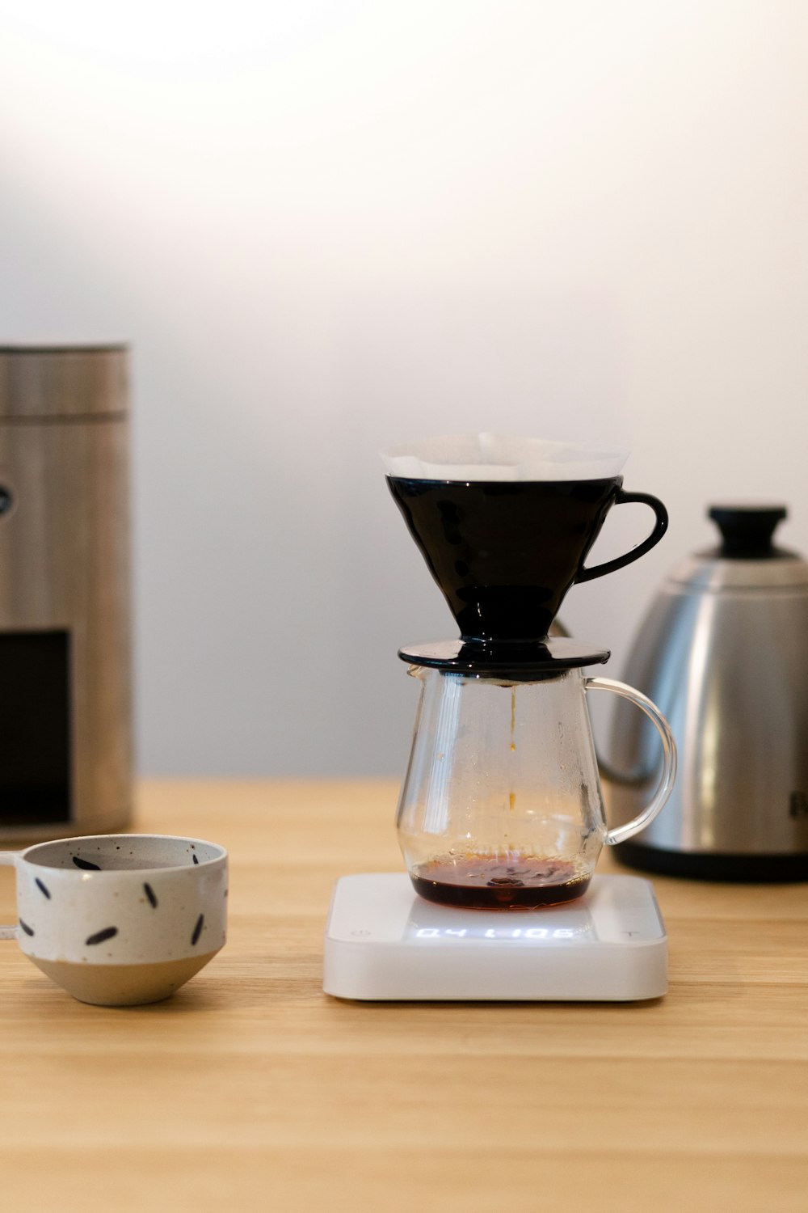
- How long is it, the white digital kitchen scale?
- roughly 159mm
